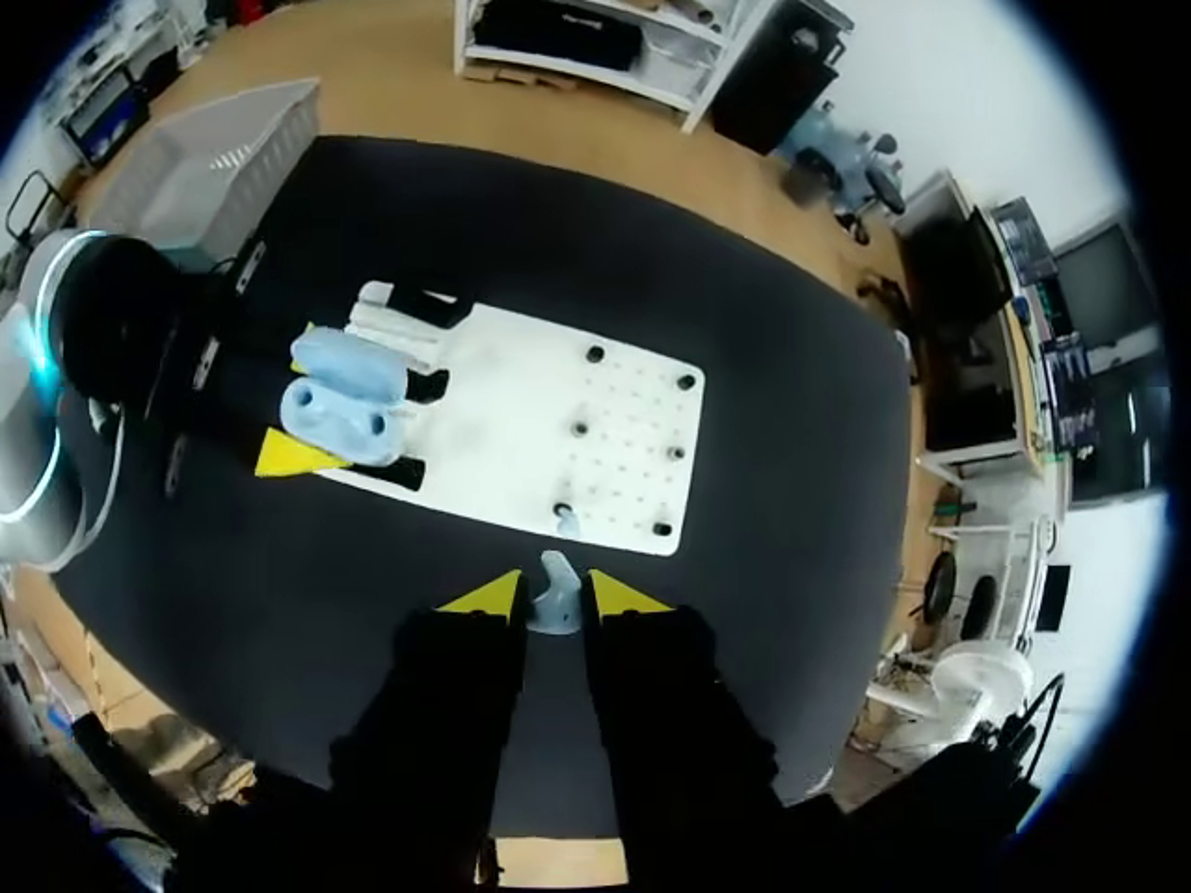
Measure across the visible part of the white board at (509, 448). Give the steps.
Real size ≈ 15.8 cm
Edges: (493, 521), (539, 320)
Apparent size = sqrt((539 - 493)^2 + (521 - 320)^2) = 206 px
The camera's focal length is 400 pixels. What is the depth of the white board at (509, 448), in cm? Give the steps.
Distance from the camera = focal length * real size / apparent size = 400 * 15.8 / 206 = 30.7 cm
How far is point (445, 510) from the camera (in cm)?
26.8
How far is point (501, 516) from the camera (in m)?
0.28
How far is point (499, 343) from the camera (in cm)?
29.4
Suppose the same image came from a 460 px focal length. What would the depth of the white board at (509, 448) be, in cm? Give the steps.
Distance from the camera = focal length * real size / apparent size = 460 * 15.8 / 206 = 35.3 cm
